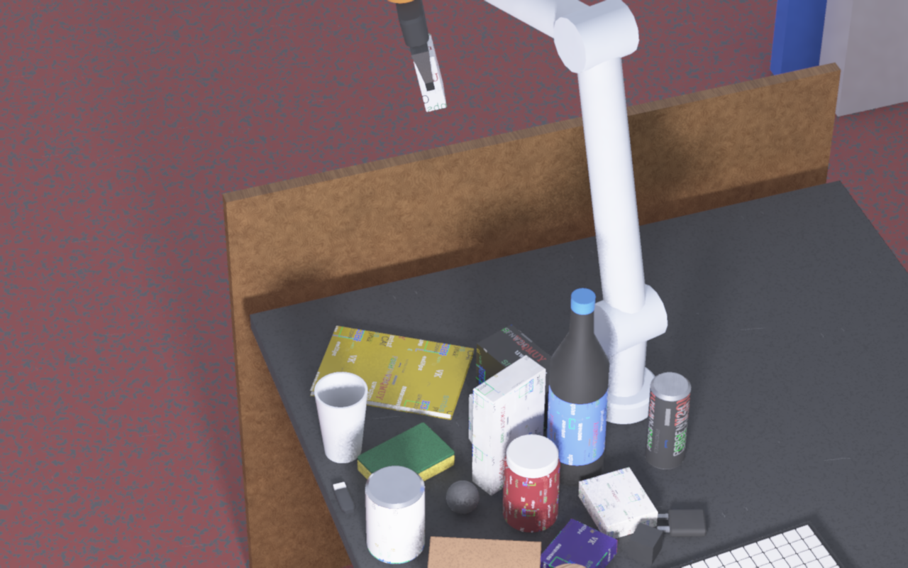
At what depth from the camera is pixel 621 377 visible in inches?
132.40

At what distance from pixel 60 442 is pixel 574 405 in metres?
1.340

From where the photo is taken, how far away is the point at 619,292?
10.759ft

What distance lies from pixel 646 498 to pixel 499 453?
0.651 feet

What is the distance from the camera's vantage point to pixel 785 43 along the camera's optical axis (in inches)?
195.42

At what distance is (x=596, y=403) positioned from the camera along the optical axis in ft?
10.560

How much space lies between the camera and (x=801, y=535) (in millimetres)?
3224

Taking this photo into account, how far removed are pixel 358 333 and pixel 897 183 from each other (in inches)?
64.24

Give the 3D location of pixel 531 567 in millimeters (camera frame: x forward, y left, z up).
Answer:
(3079, -95, -346)

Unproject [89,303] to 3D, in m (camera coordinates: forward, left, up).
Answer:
(4.529, 0.655, -0.035)

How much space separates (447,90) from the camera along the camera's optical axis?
16.430 feet

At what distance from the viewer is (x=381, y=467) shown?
3299 mm

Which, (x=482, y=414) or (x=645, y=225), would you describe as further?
(x=645, y=225)

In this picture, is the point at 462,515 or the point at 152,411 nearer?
the point at 462,515

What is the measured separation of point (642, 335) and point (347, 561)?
3.072ft

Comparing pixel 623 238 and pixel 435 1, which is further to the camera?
pixel 435 1

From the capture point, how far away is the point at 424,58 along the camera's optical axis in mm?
3484
